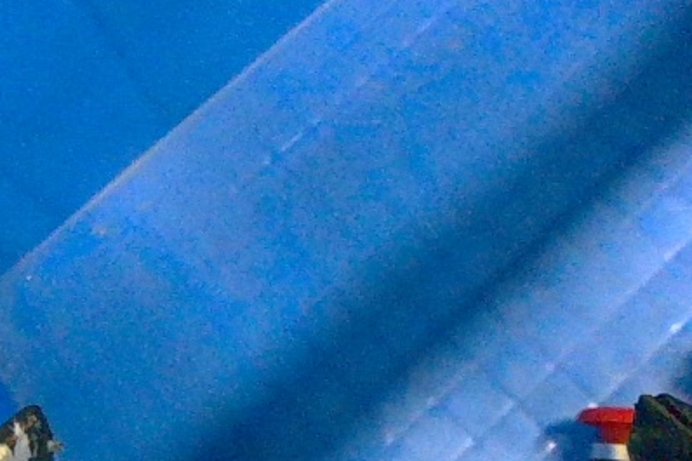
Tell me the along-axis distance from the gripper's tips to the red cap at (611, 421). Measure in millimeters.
107
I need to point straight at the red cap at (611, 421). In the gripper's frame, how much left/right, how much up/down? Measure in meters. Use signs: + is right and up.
(0.104, -0.099)
